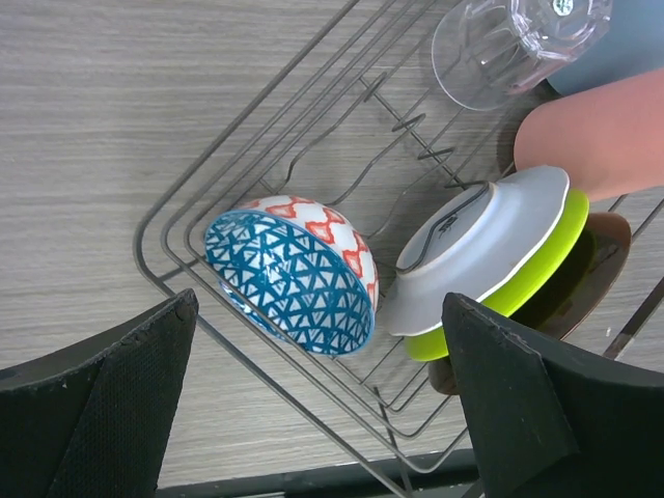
Prompt: the pink cup at pixel (600, 134) or the white plate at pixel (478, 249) closer to fingers
Response: white plate

Prompt: Quick sanity check: is the light blue cup at pixel (630, 51) closer than 40 cm to the end effector tips?
Response: Yes.

Prompt: How far forward until the jaws are level with the small blue patterned bowl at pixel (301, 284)? (in cm)
Response: 9.1

Prompt: Does the small blue patterned bowl lie on the left-hand or right-hand side of the gripper?
Response: left

